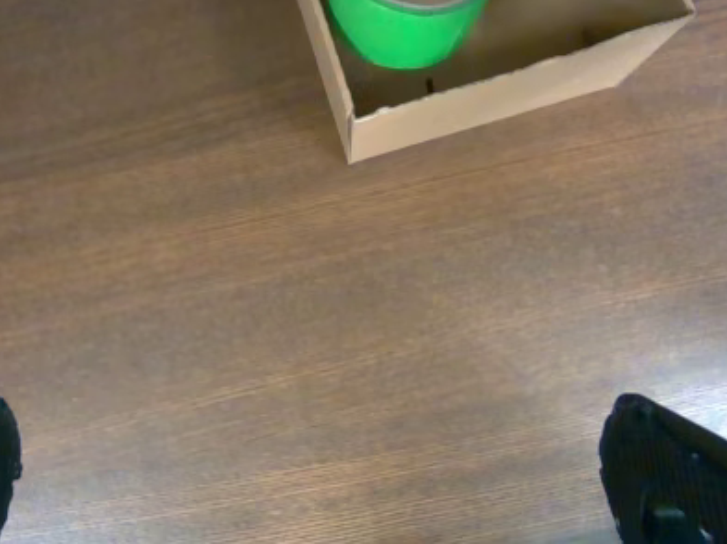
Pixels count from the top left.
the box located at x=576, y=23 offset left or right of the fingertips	right by 18 cm
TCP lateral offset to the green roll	right by 5 cm
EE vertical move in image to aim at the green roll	up
